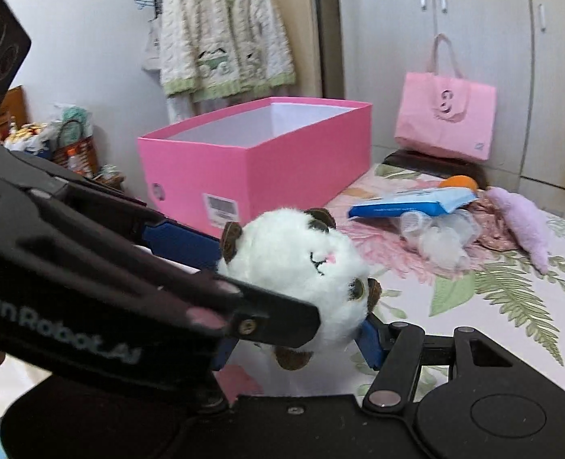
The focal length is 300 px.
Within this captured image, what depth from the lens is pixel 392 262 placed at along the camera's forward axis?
0.270 metres

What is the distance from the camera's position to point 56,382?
1.95 inches

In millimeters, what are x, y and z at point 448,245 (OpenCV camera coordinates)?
(147, 13, 240)

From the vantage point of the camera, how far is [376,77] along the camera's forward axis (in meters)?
0.960

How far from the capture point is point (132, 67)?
4.157ft

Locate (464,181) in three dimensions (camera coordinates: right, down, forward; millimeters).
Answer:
(205, -57, 295)

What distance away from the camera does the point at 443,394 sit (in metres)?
0.051

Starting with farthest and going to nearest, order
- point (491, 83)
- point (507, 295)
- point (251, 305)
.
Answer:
point (491, 83) > point (507, 295) > point (251, 305)

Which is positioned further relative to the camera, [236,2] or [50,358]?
[236,2]

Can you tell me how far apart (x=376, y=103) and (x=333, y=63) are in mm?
311

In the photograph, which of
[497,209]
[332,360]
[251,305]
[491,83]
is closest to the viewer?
[251,305]

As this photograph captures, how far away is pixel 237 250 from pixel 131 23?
166.3 centimetres

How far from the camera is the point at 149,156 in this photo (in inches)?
13.26

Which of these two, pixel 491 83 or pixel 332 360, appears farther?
pixel 491 83

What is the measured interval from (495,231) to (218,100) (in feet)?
3.818

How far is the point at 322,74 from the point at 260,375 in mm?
904

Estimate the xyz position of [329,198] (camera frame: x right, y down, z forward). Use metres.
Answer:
(0.060, -0.040, 0.384)

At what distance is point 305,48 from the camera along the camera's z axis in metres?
1.143

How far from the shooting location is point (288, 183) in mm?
304

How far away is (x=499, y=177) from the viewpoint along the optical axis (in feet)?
2.843

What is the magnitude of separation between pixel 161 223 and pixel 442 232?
0.227 m

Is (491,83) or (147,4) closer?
(491,83)
